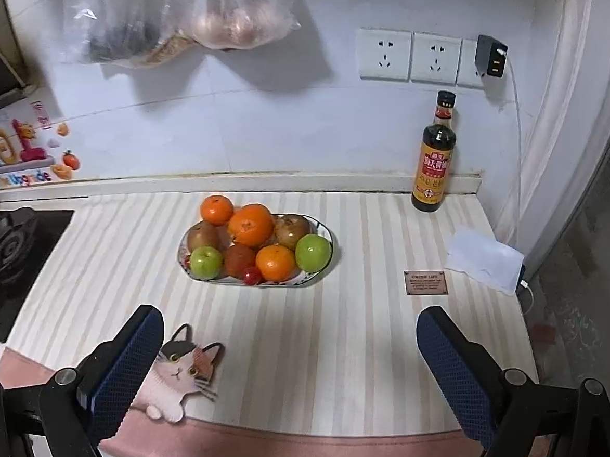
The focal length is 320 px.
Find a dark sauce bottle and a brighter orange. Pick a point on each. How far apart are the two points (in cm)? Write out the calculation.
Dark sauce bottle: at (440, 140), depth: about 50.6 cm
Brighter orange: at (275, 260), depth: about 49.5 cm
Offset in the image plane: about 34.6 cm
Depth offset = 50.6 - 49.5 = 1.1 cm
Total distance = sqrt(offset in the image plane^2 + depth offset^2) = sqrt(34.6^2 + 1.1^2) = 34.6 cm
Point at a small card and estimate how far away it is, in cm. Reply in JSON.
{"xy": [419, 281], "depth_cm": 50.4}
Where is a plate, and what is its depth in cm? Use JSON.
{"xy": [301, 278], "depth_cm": 51.8}
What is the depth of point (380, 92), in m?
0.521
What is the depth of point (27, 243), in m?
0.619
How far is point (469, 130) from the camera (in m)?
0.547
